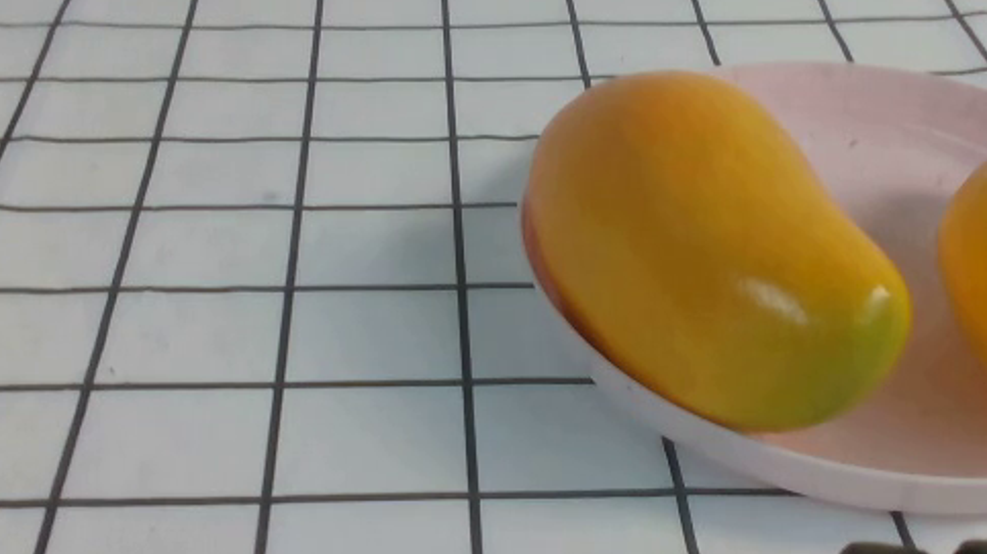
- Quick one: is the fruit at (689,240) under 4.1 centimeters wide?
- No
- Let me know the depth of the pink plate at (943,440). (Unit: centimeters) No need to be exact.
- Approximately 30 centimeters
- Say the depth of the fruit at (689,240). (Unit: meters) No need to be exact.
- Approximately 0.27 meters
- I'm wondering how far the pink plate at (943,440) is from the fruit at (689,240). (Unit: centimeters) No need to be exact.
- Approximately 9 centimeters
